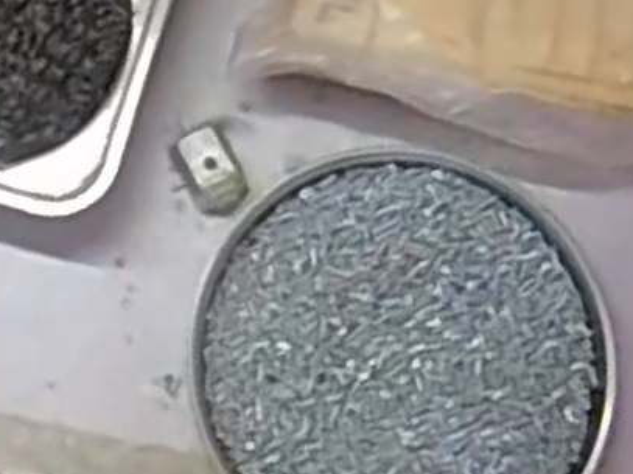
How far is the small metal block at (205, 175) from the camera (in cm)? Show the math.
Endpoints: (189, 131), (231, 213)
Physical size ≈ 3.2 cm
Apparent size = √((231 - 189)² + (213 - 131)²) = 92 px
Focal length ≈ 1210 px
Depth = focal length × physical size / apparent size = 1210 × 3.2 / 92 = 42.1 cm
